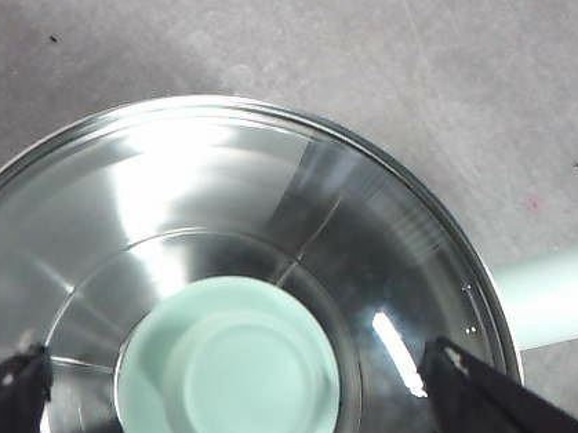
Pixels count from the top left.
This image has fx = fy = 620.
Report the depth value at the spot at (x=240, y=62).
I'd estimate 13.4 in.
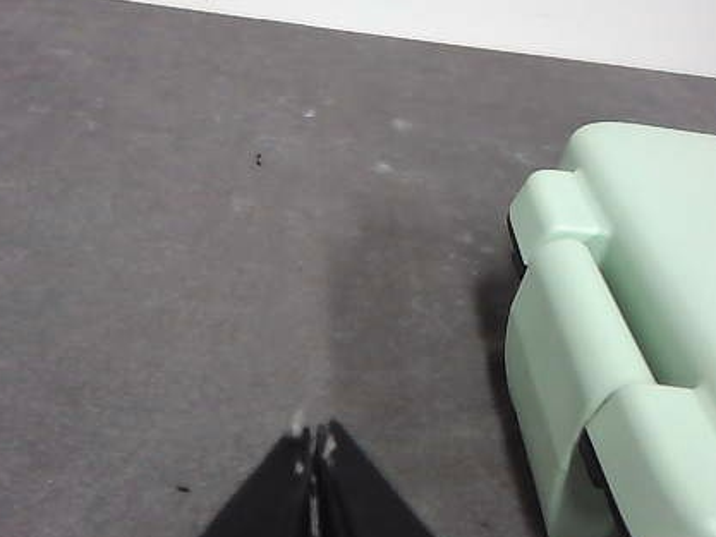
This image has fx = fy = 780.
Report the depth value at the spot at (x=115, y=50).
I'd estimate 22.4 in.
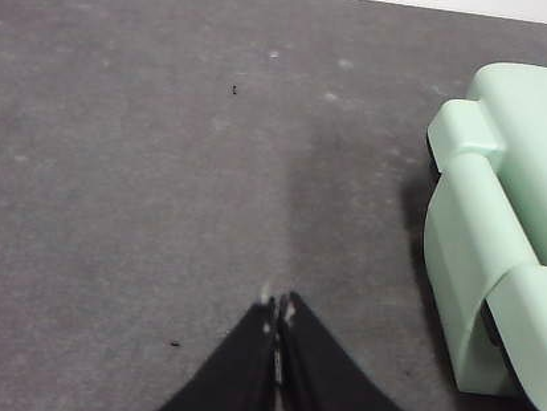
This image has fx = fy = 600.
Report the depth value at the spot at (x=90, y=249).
I'd estimate 11.7 in.
